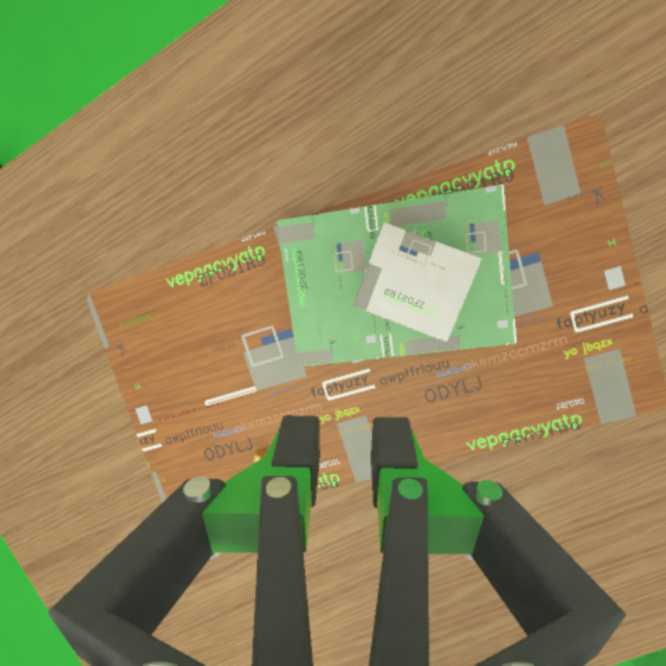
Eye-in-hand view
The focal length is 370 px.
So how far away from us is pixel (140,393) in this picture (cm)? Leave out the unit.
36.8

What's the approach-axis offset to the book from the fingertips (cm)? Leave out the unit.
22.7

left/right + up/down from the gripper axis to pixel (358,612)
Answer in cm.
0.6 right; 35.5 down

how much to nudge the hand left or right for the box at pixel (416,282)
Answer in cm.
4.7 right

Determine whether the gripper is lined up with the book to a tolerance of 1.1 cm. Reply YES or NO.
NO

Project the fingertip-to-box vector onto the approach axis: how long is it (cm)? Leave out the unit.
17.6

